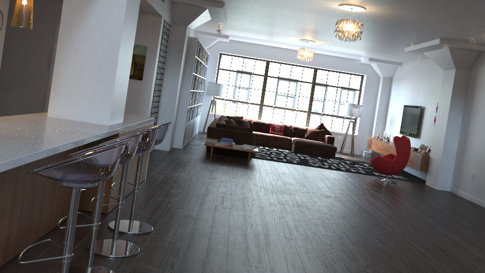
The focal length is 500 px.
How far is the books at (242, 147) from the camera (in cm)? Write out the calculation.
Edge pixels: (233, 145), (252, 148)
Real span: about 38.6 cm
Apparent span = sqrt((252 - 233)^2 + (148 - 145)^2) = 19 px
Depth = focal length * real span / apparent span = 500 * 38.6 / 19 = 1015.8 cm
